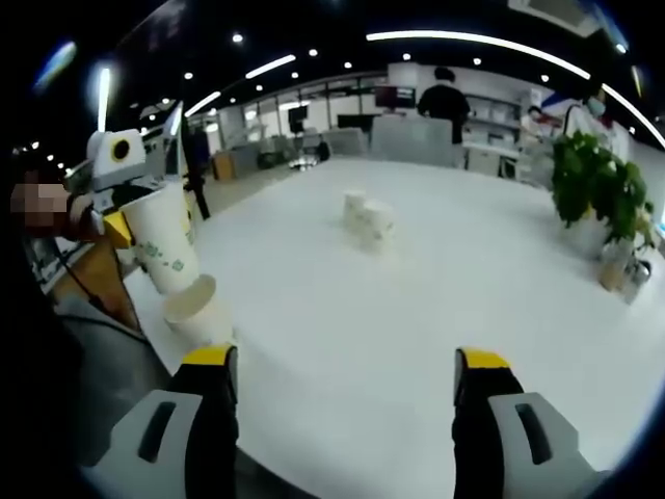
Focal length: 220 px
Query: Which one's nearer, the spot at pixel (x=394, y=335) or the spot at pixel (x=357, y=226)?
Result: the spot at pixel (x=394, y=335)
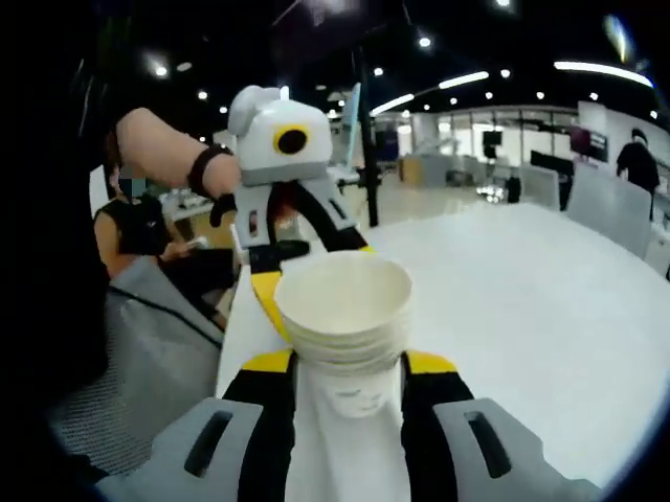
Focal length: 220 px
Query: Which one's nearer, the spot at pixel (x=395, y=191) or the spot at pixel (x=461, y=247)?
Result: the spot at pixel (x=461, y=247)
